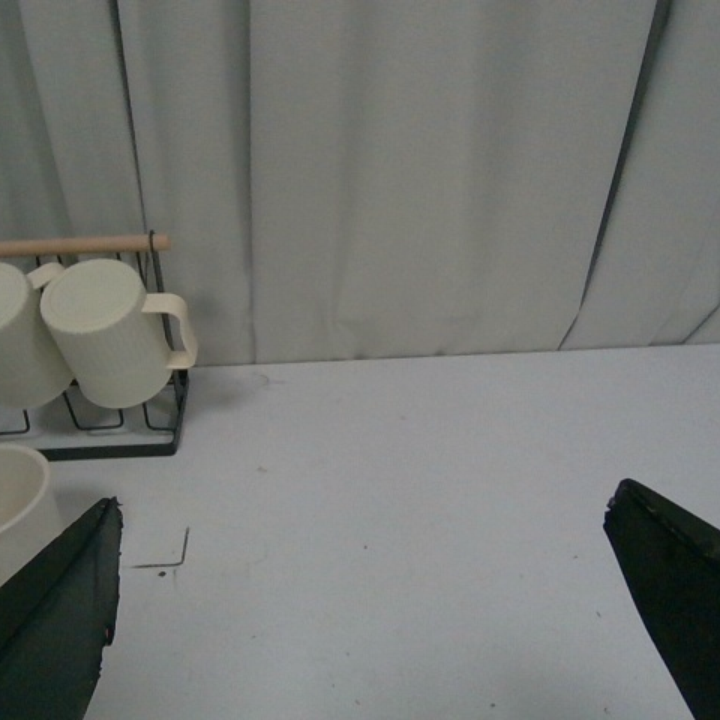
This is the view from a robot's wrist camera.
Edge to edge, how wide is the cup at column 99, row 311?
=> 9.4 cm
